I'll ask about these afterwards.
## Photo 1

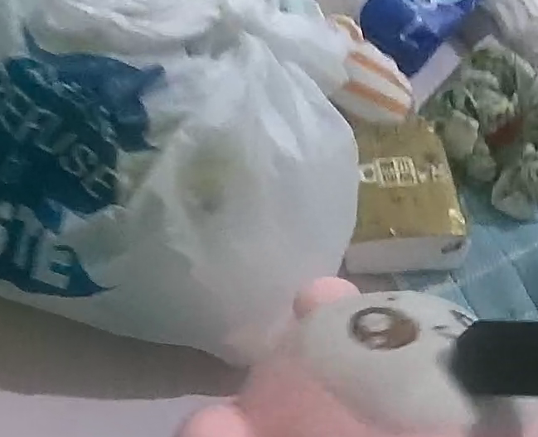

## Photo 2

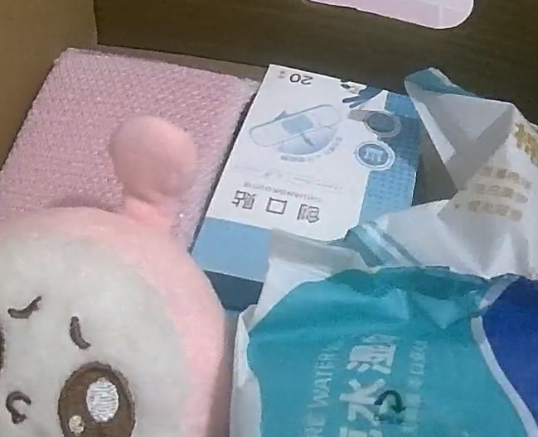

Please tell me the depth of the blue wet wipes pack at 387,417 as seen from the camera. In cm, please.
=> about 12.1 cm
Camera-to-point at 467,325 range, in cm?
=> about 12.8 cm
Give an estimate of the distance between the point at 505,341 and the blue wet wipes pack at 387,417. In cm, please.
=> about 3.0 cm
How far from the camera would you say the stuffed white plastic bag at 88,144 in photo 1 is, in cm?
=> about 16.7 cm
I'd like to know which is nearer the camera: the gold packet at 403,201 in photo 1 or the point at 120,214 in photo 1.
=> the point at 120,214 in photo 1
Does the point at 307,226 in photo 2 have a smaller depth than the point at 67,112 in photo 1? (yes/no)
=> no
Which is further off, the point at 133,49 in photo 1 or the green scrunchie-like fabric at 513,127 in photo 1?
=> the green scrunchie-like fabric at 513,127 in photo 1
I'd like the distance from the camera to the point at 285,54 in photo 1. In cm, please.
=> about 21.2 cm
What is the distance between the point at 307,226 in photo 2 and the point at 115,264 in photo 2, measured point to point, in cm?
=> about 8.0 cm
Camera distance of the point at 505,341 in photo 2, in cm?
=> about 12.4 cm
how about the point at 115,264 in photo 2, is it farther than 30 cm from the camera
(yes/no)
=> no
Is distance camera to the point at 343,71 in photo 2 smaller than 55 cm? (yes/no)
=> yes
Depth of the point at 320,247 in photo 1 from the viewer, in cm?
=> about 20.0 cm
